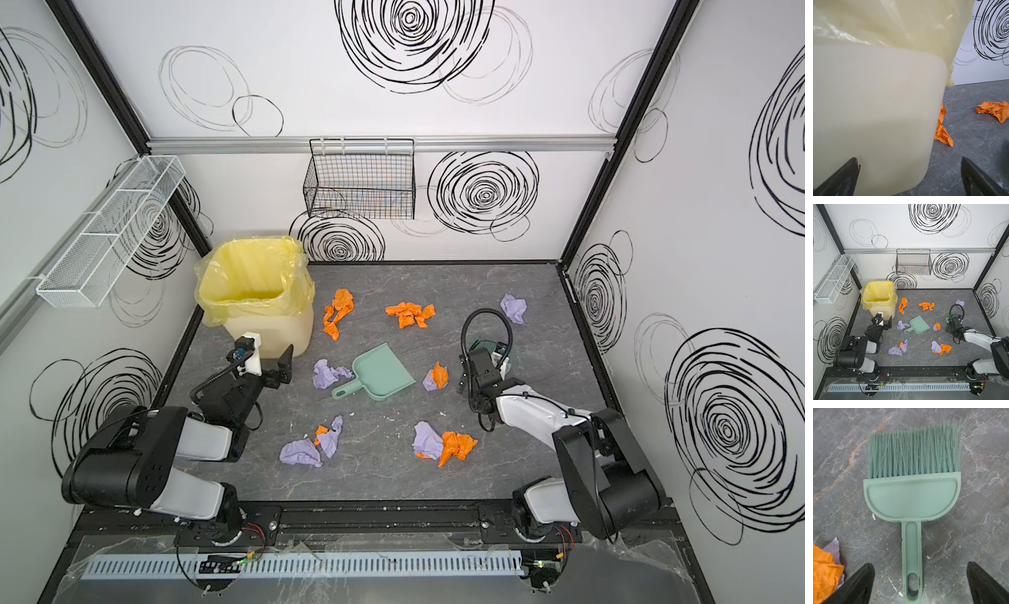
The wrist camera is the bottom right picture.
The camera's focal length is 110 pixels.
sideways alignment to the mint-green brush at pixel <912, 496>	left: 0.8 cm
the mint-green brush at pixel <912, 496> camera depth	13.7 cm
